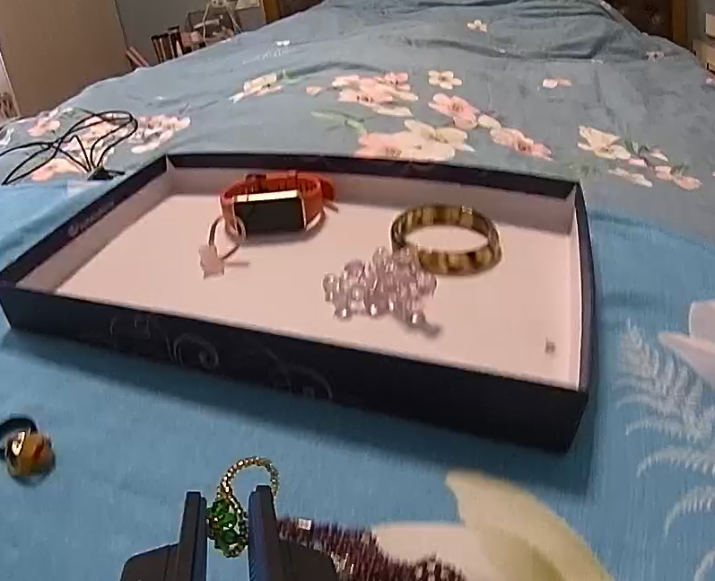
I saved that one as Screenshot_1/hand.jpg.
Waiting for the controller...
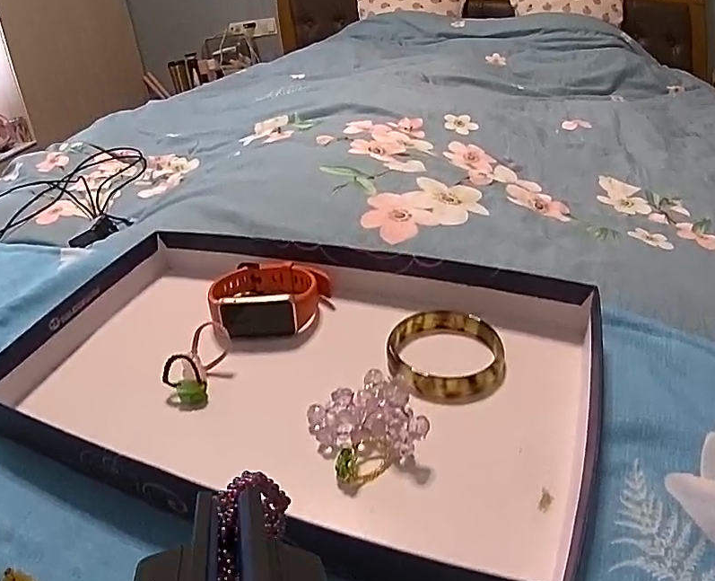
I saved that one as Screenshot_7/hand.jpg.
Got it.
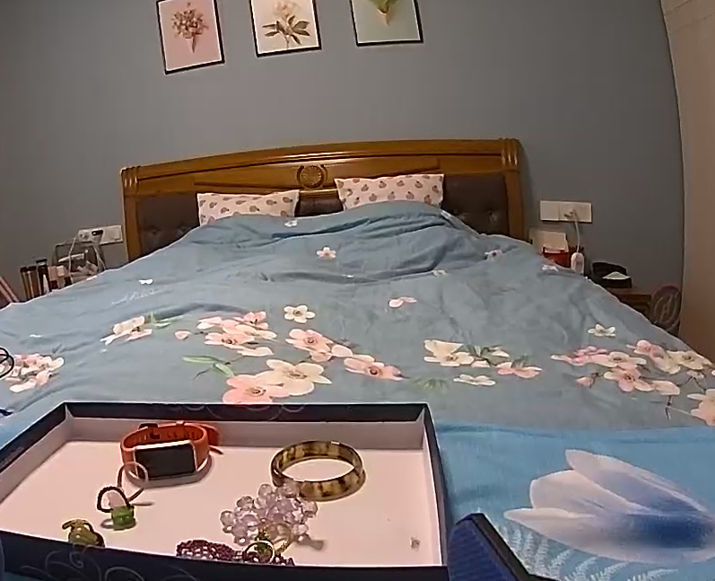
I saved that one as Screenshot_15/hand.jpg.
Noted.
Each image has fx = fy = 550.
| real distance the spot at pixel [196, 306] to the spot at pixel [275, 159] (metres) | 1.474 |
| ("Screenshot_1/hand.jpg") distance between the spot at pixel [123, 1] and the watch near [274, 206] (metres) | 2.950 |
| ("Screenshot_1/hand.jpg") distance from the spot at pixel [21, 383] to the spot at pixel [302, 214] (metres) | 0.186 |
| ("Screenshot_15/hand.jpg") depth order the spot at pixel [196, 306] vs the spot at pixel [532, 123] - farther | spot at pixel [532, 123] |
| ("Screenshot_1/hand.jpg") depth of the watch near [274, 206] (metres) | 0.324 |
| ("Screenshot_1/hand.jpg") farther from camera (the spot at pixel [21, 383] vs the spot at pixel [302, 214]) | spot at pixel [302, 214] |
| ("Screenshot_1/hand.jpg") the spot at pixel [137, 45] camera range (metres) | 2.691 |
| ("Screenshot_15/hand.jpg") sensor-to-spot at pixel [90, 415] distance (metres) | 0.409 |
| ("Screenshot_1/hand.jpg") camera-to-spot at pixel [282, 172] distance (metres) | 0.375 |
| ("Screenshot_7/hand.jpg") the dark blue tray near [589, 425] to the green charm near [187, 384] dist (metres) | 0.193 |
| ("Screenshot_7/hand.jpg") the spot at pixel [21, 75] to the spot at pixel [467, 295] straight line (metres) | 2.542 |
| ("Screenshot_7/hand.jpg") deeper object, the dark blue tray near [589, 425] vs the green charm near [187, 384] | green charm |
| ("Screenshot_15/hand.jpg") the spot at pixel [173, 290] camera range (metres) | 1.210 |
